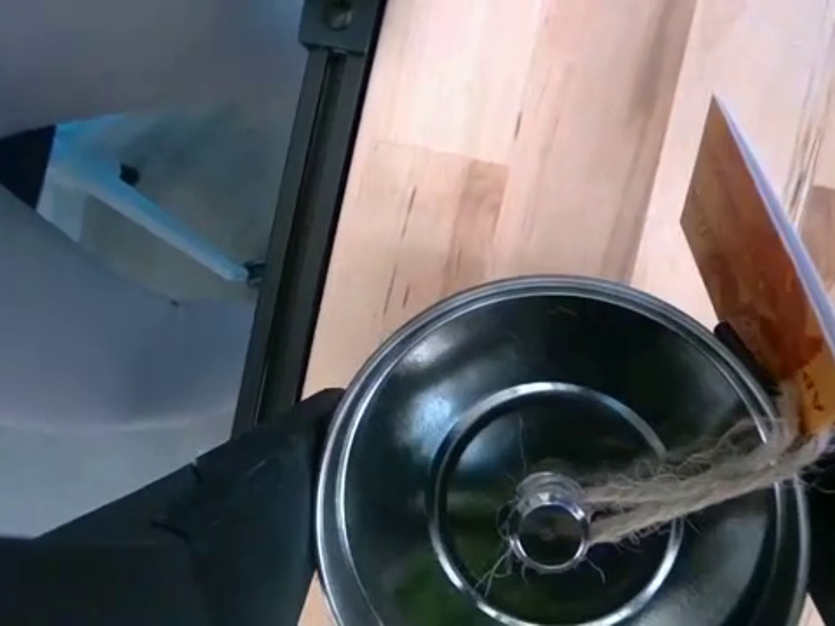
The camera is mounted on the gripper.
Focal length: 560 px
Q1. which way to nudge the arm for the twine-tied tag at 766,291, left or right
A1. Right.

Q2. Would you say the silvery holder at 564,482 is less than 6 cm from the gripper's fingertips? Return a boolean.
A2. True

